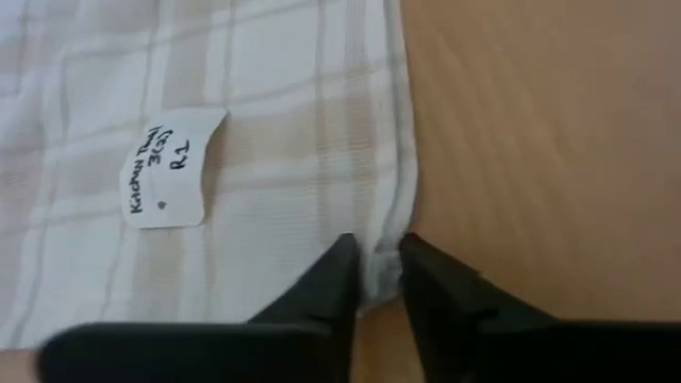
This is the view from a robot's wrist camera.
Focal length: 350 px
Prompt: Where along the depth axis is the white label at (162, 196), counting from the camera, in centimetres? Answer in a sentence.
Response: Seen from the camera, the white label at (162, 196) lies at a depth of 12.2 cm.

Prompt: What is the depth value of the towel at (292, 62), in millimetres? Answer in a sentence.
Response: The range from the camera to the towel at (292, 62) is 128 mm.

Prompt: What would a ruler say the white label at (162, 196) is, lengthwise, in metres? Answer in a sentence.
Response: The longest side of the white label at (162, 196) is approximately 0.046 m.

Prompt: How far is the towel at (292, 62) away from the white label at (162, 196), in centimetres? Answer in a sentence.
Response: A straight line from the towel at (292, 62) to the white label at (162, 196) would be 6.8 cm long.

